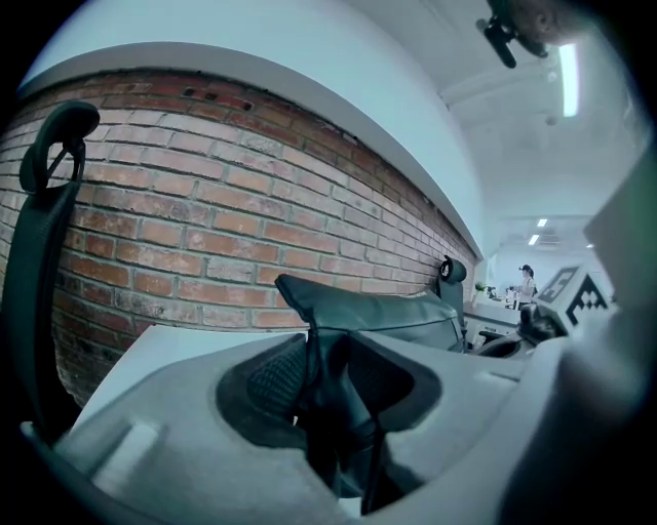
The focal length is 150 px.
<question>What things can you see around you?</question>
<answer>Brick wall, office chairs, dark bag-like object, white surface, ceiling lights, a person</answer>
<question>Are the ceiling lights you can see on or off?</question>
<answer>The ceiling lights are on.</answer>
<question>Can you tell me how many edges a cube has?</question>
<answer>A cube has twelve edges.</answer>
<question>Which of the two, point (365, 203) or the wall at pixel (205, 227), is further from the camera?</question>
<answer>point (365, 203)</answer>
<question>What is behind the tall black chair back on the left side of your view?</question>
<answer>A brick wall is behind the chair back.</answer>
